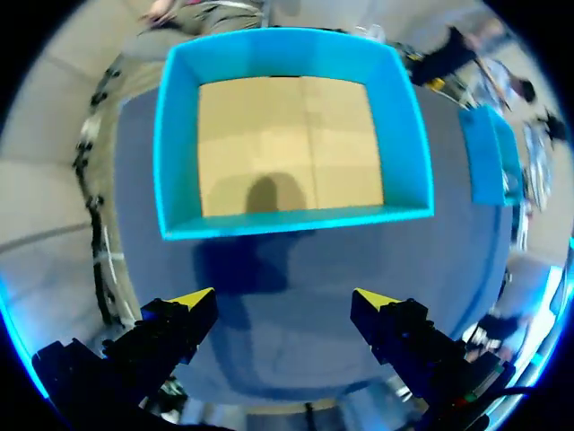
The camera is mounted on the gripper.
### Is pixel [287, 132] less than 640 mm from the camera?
yes

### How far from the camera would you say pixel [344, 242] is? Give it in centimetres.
~36.1 cm

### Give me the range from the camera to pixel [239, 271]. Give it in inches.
~13.8 in

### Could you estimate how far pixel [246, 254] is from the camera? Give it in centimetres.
~34.7 cm

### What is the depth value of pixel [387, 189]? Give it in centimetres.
~33.5 cm

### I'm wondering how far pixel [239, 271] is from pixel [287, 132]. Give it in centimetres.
~27.8 cm

